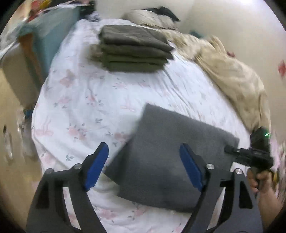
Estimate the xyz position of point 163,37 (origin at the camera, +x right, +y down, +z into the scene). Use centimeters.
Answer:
(9.3, -36.4, 41.7)

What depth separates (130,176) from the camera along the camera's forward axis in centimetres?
17.5

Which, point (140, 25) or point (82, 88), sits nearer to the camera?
point (82, 88)

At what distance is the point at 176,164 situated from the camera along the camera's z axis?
18.9cm

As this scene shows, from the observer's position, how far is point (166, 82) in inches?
17.91

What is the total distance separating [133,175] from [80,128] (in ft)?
0.545

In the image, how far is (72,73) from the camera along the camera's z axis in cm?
28.9

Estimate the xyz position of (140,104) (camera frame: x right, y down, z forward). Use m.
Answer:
(-0.010, -0.032, 0.345)

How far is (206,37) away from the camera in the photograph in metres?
0.845

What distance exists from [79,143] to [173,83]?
42.9cm

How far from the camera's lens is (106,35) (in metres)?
0.280

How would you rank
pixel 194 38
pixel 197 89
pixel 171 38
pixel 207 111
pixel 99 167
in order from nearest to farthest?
pixel 99 167, pixel 207 111, pixel 197 89, pixel 194 38, pixel 171 38

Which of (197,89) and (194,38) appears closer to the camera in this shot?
(197,89)

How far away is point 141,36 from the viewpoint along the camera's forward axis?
34.5cm

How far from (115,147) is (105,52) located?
30.1 cm

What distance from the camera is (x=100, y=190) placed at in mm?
181

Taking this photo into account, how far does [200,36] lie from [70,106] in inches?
60.69
